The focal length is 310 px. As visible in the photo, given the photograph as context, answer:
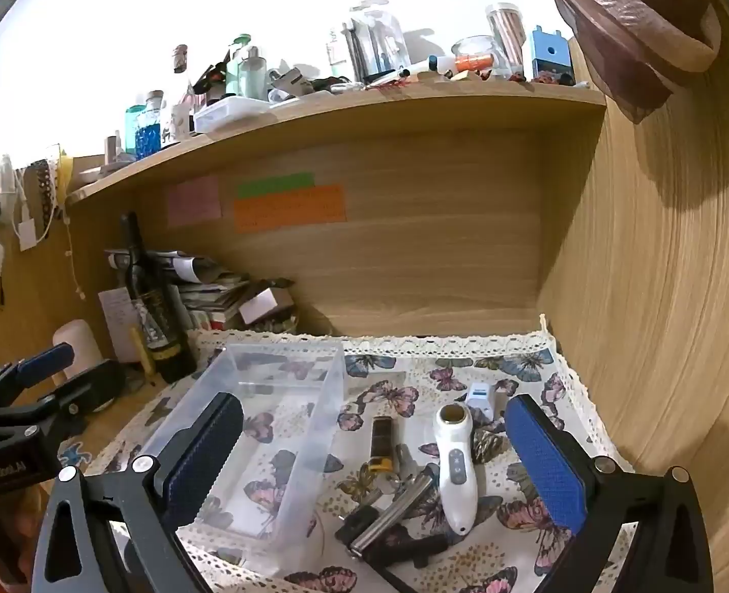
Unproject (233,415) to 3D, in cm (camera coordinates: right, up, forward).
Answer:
(-4.4, -3.9, 9.2)

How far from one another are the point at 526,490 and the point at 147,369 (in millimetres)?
615

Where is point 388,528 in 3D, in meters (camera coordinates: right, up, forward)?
(0.019, -0.193, 0.210)

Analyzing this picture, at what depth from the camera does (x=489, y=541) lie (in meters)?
0.18

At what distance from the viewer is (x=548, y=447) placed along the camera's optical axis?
0.231 feet

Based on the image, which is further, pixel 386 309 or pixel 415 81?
pixel 386 309

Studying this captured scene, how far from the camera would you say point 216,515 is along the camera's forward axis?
0.22 meters

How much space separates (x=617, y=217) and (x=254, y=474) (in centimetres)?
44.1

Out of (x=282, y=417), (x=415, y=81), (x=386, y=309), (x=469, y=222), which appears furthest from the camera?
(x=386, y=309)

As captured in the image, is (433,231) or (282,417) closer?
(282,417)

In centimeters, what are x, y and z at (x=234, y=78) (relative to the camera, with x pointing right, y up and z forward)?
(-19.8, 33.3, 36.2)

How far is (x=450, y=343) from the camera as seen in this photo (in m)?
0.46

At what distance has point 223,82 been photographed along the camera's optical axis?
382 millimetres

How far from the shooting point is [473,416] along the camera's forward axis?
0.33m

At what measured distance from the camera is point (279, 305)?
50.5 centimetres

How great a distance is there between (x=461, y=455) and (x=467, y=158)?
405 mm

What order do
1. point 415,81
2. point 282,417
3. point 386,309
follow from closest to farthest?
point 415,81 → point 282,417 → point 386,309

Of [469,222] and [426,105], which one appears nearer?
[426,105]

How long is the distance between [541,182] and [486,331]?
0.884 ft

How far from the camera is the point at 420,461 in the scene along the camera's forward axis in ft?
0.92

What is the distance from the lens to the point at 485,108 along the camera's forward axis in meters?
0.27

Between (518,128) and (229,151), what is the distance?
40.2 centimetres

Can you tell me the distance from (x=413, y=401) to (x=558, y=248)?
0.29m
